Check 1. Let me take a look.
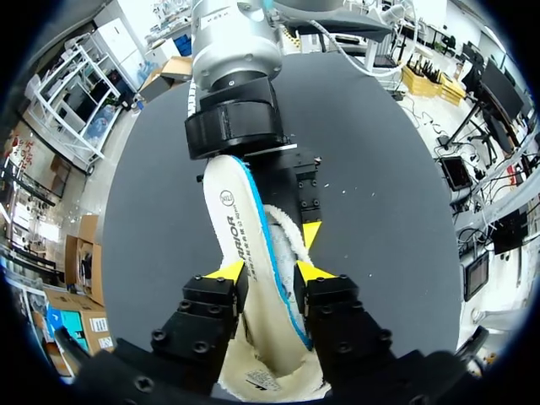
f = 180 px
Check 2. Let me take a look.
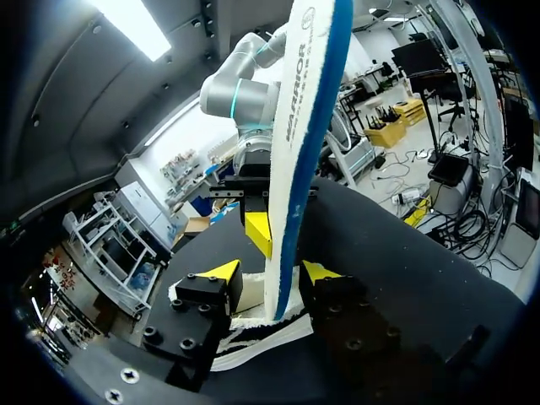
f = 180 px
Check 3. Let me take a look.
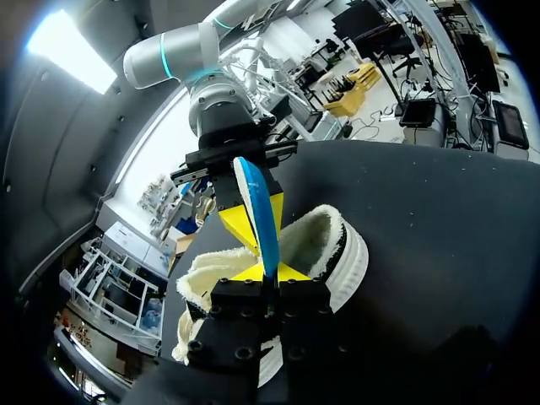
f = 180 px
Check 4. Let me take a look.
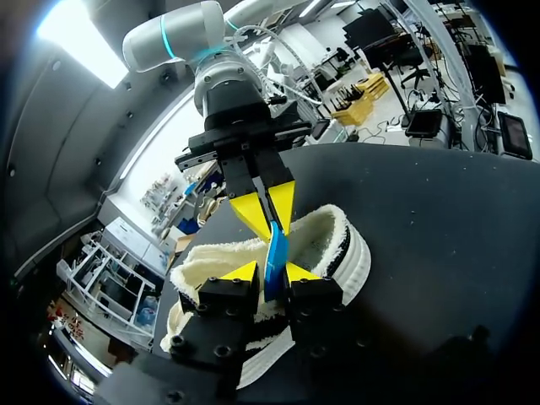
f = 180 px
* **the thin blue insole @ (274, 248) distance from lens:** 0.099 m
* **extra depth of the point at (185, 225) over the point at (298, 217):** 3.627 m
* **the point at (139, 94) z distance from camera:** 2.665 m
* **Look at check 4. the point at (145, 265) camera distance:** 2.839 m
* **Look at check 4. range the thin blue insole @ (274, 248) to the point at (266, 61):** 1.413 m
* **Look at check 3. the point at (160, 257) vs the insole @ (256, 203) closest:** the insole @ (256, 203)
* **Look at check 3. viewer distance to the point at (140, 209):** 3.961 m
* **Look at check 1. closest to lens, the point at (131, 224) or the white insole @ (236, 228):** the white insole @ (236, 228)
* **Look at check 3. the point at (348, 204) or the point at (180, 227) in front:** the point at (348, 204)
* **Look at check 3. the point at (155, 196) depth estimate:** 4.096 m
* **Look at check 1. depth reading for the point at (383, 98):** 0.271 m
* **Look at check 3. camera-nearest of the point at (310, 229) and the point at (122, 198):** the point at (310, 229)
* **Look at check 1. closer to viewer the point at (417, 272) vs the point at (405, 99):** the point at (417, 272)
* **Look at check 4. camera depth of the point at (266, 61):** 1.045 m
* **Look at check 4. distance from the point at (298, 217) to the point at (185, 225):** 4.239 m
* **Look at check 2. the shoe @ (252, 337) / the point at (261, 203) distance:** 0.145 m
